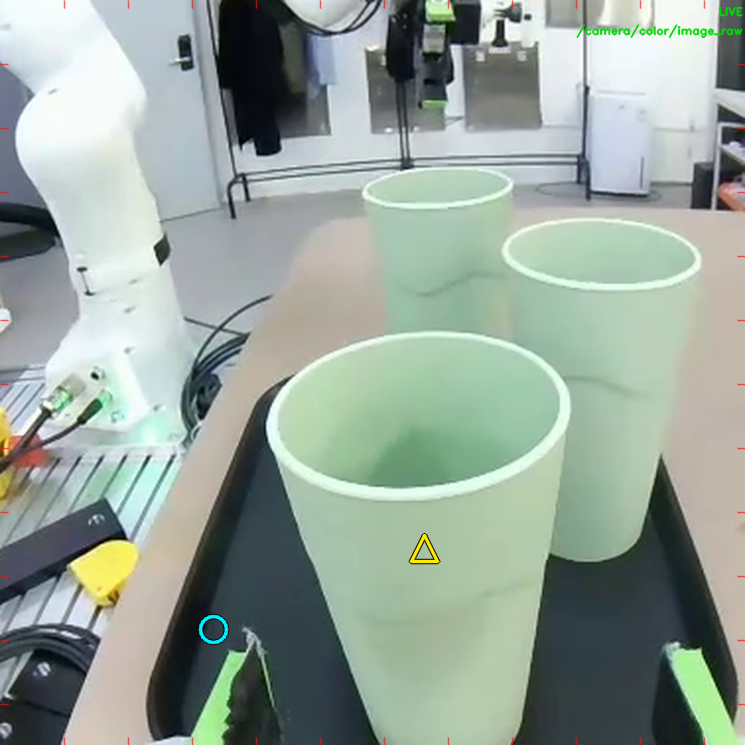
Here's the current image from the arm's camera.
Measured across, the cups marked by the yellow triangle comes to 7.5 cm.
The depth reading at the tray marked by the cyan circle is 33.7 cm.
